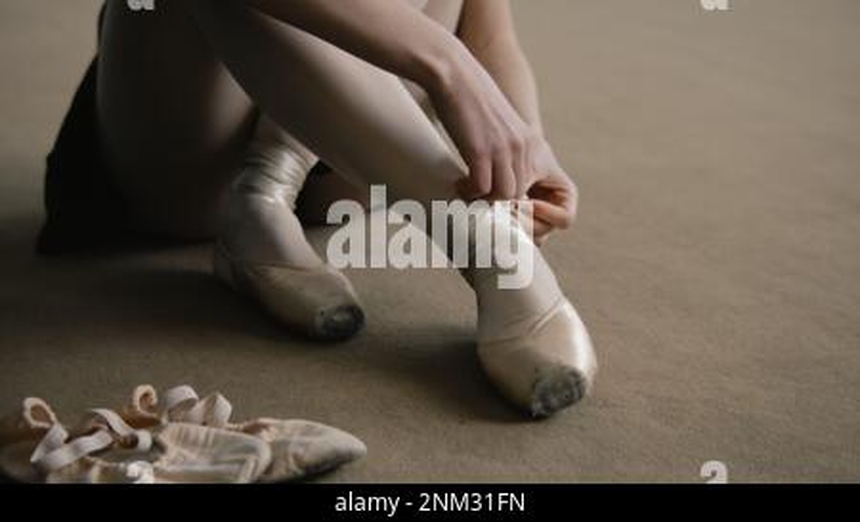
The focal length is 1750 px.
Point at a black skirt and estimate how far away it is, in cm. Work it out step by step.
Location: (81, 184)
Edges: (79, 251), (94, 58)
Apparent size = √((94 - 79)² + (251 - 58)²) = 194 px
Real size ≈ 20.0 cm
Distance = focal length · real size / apparent size = 1750 · 20.0 / 194 = 180.4 cm
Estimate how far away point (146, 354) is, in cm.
163.3
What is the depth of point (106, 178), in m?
1.82
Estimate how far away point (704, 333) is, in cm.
173.3
